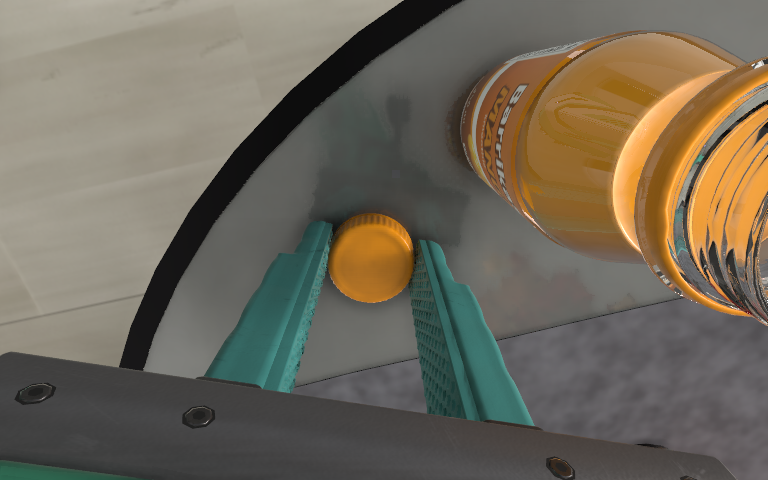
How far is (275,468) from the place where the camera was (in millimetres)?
61

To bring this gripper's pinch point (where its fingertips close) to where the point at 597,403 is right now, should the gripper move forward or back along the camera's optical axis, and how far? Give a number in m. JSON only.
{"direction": "forward", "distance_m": 0.034}

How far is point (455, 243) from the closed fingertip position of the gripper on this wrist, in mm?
41

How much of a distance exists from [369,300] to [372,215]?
1.56 inches

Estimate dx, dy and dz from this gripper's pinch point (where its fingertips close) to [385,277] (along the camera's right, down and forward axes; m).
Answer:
(0.007, 0.010, -0.009)

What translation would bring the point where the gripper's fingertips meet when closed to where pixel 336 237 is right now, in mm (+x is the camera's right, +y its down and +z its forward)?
(-15, -8, -13)

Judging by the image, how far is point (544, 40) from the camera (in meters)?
0.18

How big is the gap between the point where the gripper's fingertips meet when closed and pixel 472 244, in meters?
0.05

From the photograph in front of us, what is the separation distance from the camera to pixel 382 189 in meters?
0.20

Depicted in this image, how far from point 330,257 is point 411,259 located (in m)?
0.04

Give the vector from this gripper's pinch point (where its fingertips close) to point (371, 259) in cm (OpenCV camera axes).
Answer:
(0.0, 0.2, -1.2)

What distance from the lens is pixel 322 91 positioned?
18.7 cm

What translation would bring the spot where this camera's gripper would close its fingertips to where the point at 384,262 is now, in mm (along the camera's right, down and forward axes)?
(6, 3, -11)

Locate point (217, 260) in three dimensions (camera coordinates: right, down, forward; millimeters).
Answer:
(-81, 10, 213)

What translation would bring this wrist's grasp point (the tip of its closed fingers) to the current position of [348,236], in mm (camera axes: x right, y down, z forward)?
(-10, -8, -16)

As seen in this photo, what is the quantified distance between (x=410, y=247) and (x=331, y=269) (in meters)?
0.04

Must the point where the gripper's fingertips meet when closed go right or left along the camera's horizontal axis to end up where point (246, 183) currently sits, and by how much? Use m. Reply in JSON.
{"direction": "left", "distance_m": 0.057}

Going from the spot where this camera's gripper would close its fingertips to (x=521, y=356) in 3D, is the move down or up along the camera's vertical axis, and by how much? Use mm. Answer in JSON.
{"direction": "down", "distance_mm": 55}

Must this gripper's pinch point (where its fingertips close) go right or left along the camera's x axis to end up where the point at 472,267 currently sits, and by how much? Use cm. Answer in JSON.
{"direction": "right", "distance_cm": 5.0}

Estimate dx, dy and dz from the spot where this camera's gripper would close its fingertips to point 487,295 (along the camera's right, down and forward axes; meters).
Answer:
(0.058, 0.021, 0.013)
